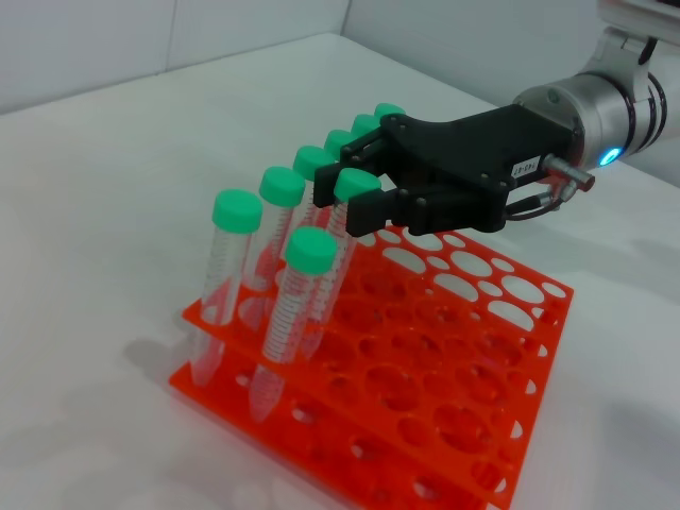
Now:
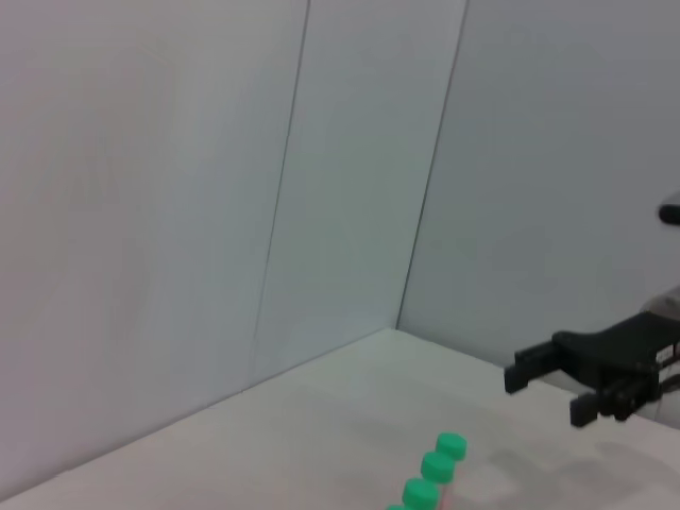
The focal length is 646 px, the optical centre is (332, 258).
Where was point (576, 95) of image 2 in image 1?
out of view
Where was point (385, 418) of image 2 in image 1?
[317, 116]
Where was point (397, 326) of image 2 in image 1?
[342, 31]
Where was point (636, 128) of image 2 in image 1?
out of view
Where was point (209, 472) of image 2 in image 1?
[120, 143]
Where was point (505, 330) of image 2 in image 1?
[455, 44]
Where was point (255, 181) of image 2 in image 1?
out of view
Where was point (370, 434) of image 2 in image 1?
[299, 129]
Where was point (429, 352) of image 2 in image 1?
[373, 61]
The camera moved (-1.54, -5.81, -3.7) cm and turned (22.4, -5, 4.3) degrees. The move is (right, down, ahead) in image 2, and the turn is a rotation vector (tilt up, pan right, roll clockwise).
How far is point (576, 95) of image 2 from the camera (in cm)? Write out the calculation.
Same point in image 1: out of view, so can't triangulate
Depth by eye ≈ 89.2 cm
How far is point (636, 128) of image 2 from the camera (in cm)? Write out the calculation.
Same point in image 1: out of view, so can't triangulate
Depth by eye ≈ 86.1 cm
